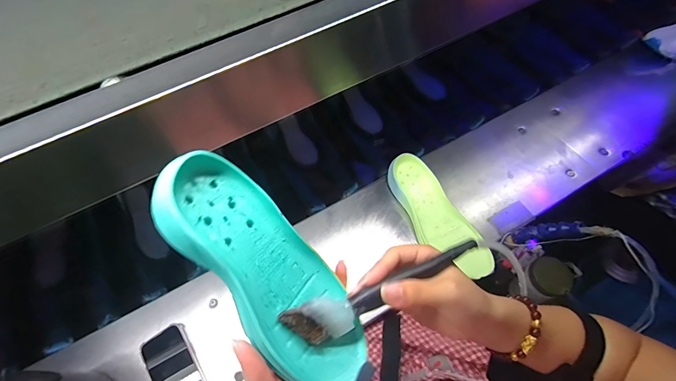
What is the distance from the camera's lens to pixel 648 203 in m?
0.765

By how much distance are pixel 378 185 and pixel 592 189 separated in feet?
1.916

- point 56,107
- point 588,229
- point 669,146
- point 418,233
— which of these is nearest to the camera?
point 56,107

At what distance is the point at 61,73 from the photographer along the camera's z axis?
1.080ft

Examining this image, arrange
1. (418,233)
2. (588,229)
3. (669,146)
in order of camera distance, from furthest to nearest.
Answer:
(669,146)
(418,233)
(588,229)

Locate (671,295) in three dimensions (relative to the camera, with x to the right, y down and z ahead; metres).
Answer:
(0.821, 0.259, 0.812)

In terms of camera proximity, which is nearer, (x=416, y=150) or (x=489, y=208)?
(x=489, y=208)

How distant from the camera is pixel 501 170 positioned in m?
0.719

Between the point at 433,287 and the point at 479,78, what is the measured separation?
3.133 feet

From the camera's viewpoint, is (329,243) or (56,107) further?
(329,243)

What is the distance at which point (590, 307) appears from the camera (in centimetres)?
115.9

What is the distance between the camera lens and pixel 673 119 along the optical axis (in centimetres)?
69.0

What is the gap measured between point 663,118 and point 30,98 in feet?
3.492

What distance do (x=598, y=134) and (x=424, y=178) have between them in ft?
1.467

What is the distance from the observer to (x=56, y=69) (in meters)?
0.333

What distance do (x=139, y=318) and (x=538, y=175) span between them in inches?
33.56

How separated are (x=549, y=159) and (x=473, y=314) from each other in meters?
0.640

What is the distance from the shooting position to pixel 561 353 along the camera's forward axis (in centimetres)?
30.4

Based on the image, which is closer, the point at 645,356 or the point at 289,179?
the point at 645,356

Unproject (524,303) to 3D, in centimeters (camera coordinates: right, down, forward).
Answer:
(17.1, 10.4, 30.1)

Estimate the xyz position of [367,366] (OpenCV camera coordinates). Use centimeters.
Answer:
(2.2, 13.1, 24.5)

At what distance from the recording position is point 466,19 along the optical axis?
3.637ft

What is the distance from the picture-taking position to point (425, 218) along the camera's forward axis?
25.93 inches
